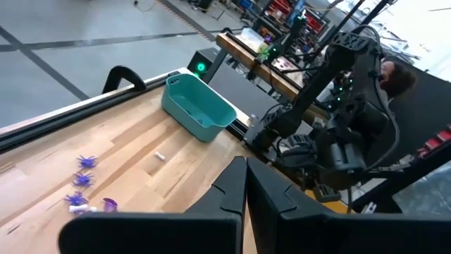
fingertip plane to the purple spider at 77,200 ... 0.194 m
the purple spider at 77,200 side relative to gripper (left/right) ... Left
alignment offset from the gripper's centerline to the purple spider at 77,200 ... 0.242 m to the left; 0.169 m down
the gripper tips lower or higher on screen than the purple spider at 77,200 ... Higher
